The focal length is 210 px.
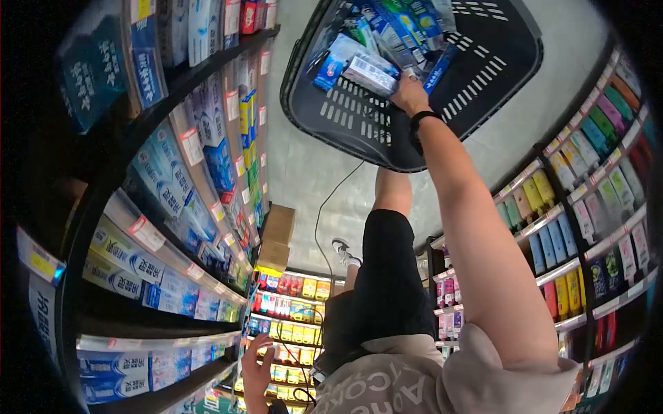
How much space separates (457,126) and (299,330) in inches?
104.13

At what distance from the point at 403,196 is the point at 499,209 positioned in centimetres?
80.0

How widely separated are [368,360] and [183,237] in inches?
21.18

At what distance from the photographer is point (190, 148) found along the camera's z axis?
33.9cm

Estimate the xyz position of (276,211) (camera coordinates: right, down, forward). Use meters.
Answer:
(-0.440, 0.004, 1.437)

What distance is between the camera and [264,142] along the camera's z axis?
0.924m

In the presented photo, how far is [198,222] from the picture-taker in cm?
47.4

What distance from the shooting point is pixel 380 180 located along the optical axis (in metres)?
0.671

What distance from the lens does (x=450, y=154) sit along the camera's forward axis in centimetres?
28.0

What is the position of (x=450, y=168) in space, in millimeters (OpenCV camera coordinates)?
(158, -60, 270)

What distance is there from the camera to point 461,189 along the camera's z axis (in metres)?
0.243

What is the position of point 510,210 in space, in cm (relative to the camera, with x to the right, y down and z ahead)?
(97.2, -0.6, 92.8)

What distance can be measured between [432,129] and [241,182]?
0.689m

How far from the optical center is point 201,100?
369mm

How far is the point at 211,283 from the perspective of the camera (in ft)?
1.897

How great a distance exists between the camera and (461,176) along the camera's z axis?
0.250 meters
